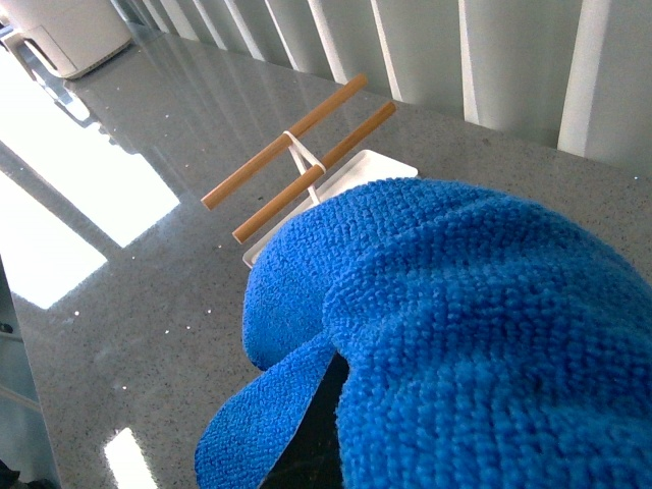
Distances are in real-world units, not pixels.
straight-line distance the point at 417,58 to the point at 91,424:
69.0 centimeters.
the point at 91,424 z-depth:
49.2 centimeters.
lens-to-point at 79,339 distance:
59.8 centimeters.
